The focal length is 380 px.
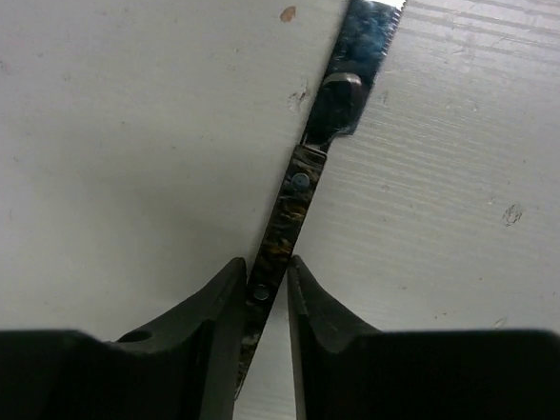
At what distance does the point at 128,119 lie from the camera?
0.142m

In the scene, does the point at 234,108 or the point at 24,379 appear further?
the point at 234,108

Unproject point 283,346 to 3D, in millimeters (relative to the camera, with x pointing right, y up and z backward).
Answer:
(1, -58, -160)

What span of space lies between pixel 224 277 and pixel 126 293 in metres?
0.065

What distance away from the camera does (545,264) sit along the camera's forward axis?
0.141m

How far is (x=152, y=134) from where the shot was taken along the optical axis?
143 millimetres

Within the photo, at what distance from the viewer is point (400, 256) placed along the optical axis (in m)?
0.145

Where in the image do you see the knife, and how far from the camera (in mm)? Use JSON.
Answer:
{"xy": [297, 190], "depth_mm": 139}

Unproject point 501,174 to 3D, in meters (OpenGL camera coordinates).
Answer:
(0.080, 0.013, -0.135)

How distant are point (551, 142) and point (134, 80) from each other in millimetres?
151

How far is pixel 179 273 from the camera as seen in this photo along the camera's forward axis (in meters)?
0.156

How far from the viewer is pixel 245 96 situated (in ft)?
0.448

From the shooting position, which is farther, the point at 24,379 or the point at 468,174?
the point at 468,174

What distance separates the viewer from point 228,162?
14.3 centimetres

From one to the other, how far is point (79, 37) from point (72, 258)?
0.287 ft

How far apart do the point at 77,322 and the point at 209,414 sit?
11.7 centimetres

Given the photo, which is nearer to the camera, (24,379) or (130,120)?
(24,379)

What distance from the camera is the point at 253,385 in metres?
0.166
